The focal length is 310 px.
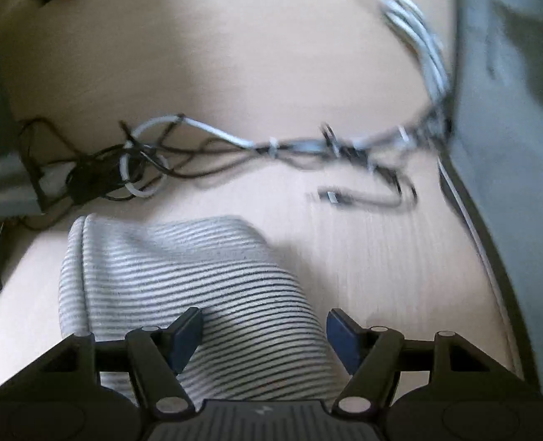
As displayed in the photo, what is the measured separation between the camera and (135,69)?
35.4cm

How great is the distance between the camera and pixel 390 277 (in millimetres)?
268

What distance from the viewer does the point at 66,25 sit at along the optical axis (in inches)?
12.11

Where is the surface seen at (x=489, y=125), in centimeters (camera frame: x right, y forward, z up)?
(20.3, 23.9, 9.3)

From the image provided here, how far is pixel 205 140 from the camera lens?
1.307 ft

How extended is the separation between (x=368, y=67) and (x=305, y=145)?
0.13 meters

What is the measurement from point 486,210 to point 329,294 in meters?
0.17

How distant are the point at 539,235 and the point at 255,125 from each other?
332 mm

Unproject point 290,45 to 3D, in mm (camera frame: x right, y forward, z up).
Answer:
(22, 322, 198)

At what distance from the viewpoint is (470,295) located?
0.24m

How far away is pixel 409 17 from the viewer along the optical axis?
27.1cm

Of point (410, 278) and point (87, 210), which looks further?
point (87, 210)

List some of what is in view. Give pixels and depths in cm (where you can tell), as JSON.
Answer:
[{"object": "striped garment", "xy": [186, 276]}, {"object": "loose plug", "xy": [333, 198], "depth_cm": 36.1}]

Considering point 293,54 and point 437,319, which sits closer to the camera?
point 437,319

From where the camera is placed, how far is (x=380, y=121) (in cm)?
36.0

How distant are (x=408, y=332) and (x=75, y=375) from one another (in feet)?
0.77

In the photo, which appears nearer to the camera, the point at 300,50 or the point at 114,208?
the point at 300,50

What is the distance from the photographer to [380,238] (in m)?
0.31
